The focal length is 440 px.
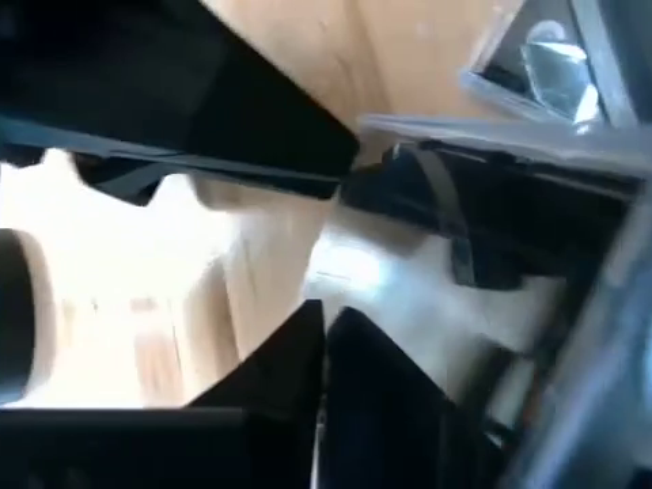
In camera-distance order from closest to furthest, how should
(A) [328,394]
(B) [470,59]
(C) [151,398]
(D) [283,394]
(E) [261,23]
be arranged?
(D) [283,394], (A) [328,394], (B) [470,59], (E) [261,23], (C) [151,398]

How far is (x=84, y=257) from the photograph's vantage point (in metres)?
0.26

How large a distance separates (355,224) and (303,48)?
0.234 feet

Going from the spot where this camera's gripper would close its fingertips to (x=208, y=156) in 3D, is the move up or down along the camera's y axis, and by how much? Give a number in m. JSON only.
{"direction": "up", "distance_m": 0.041}

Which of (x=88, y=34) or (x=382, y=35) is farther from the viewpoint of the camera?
(x=382, y=35)

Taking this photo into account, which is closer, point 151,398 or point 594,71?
point 594,71

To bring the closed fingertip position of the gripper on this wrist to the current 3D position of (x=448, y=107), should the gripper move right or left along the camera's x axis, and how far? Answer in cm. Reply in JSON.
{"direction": "right", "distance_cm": 2.6}

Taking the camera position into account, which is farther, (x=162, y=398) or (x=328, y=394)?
(x=162, y=398)

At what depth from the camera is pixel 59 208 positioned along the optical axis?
0.28 m

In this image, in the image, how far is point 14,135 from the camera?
3.78 inches

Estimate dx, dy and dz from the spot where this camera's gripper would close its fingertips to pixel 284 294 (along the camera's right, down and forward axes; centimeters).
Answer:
(-2.4, -0.2, 5.4)

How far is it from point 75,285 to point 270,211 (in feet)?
0.56

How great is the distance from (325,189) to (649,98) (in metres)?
0.08

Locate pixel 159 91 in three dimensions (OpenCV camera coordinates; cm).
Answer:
(-3.8, -3.5, 10.0)

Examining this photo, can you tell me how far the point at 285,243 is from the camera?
6.39 inches

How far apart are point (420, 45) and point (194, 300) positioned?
0.449 ft

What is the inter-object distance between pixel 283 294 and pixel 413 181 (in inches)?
2.65

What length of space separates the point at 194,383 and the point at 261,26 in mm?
154

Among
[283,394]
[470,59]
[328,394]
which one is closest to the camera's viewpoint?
[283,394]

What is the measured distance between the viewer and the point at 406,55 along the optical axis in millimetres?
134

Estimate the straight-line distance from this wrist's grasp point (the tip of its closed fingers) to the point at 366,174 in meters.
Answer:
0.05

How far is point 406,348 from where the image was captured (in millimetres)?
81

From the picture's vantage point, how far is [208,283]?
190 mm

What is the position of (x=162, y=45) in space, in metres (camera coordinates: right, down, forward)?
(-0.037, -0.045, 0.100)

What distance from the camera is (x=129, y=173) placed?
0.15 m

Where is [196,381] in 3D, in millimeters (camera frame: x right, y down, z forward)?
(-58, 61, 196)

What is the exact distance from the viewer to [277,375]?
6.8cm
